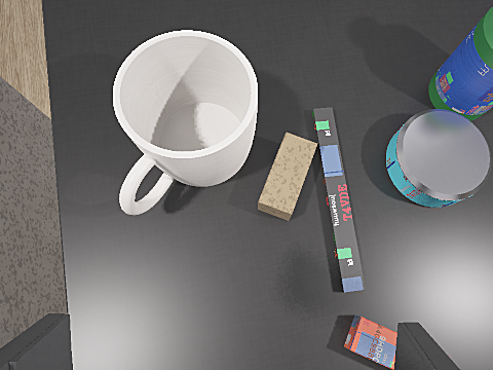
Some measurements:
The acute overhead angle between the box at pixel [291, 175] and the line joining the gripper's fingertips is 71°.
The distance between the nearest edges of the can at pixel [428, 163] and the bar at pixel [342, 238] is 4.2 centimeters.
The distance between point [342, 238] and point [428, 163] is 9.7 centimeters.
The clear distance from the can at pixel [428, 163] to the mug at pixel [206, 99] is 12.3 centimeters.
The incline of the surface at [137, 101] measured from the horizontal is 88°.
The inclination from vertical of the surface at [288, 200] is 90°.
